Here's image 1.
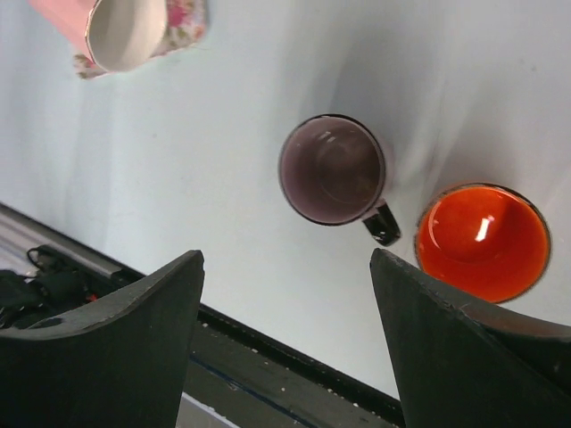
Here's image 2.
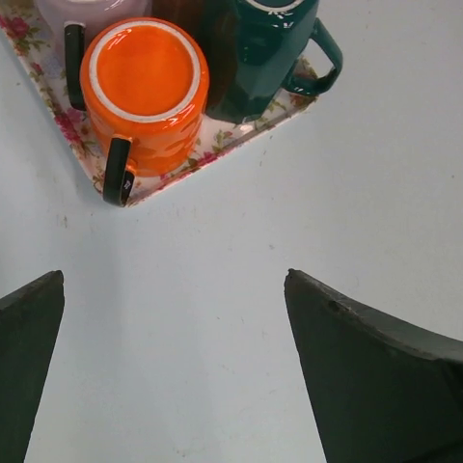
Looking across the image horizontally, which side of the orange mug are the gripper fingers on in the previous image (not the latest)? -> left
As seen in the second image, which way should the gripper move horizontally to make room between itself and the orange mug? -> right
